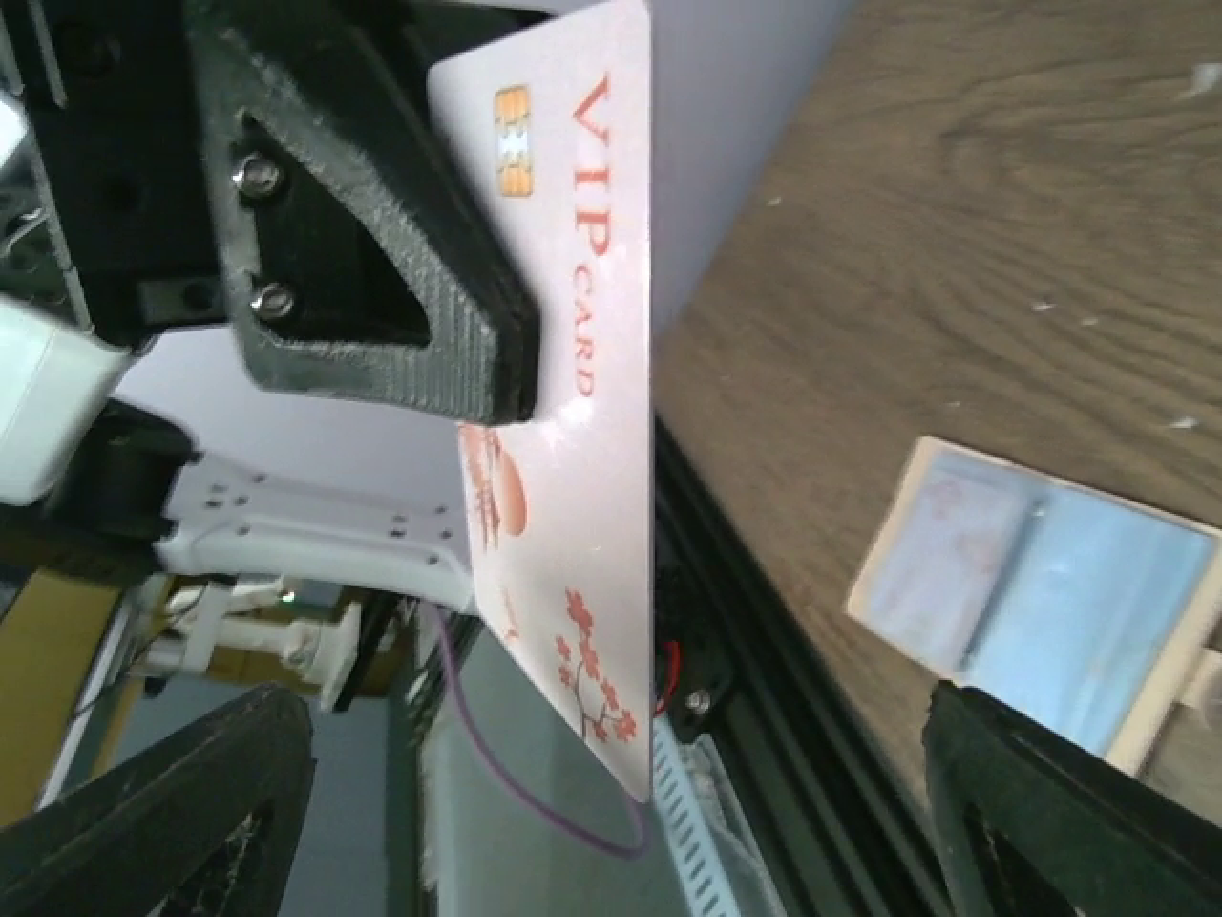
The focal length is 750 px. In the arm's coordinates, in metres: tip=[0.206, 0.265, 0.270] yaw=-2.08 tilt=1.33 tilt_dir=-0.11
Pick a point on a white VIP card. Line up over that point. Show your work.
White VIP card: pixel (541, 113)
Going straight down, the gripper lands at: (619, 727)
Error right in the image ≈ 0.043 m (measured parallel to the ground, though from here the point appears left of the landing spot)
Error up in the image ≈ 0.046 m
Image right, in the arm's axes = (cos(yaw), sin(yaw)) = (cos(-2.08), sin(-2.08)) = (-0.487, -0.873)
Image up, in the arm's axes = (-sin(yaw), cos(yaw)) = (0.873, -0.487)
Move = error right × image right + error up × image up = 0.043 × (-0.487, -0.873) + 0.046 × (0.873, -0.487) = (0.019, -0.060) m
Goal = tip + move = (0.206, 0.265) + (0.019, -0.060) = (0.225, 0.205) m
Length of the move = √(0.019² + (-0.060)²) = 0.063 m
Lined up before the move (within 0.02 m)? 0.063 ≥ 0.02, so no
